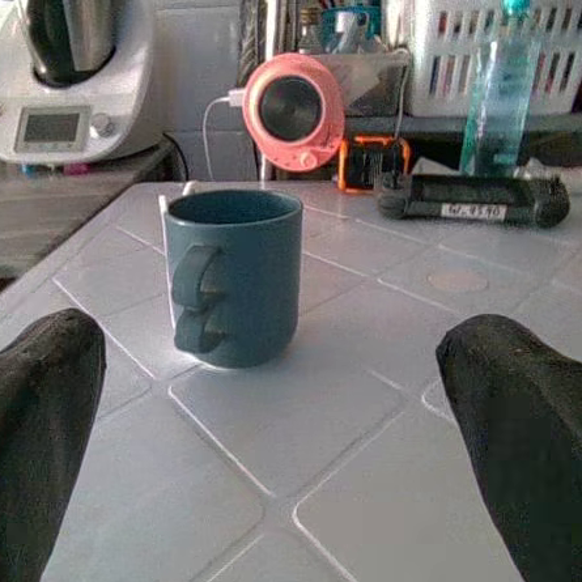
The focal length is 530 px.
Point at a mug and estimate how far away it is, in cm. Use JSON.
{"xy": [230, 277], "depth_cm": 26.4}
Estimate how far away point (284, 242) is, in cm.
26.6
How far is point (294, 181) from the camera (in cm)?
74.3
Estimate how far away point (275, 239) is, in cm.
26.2
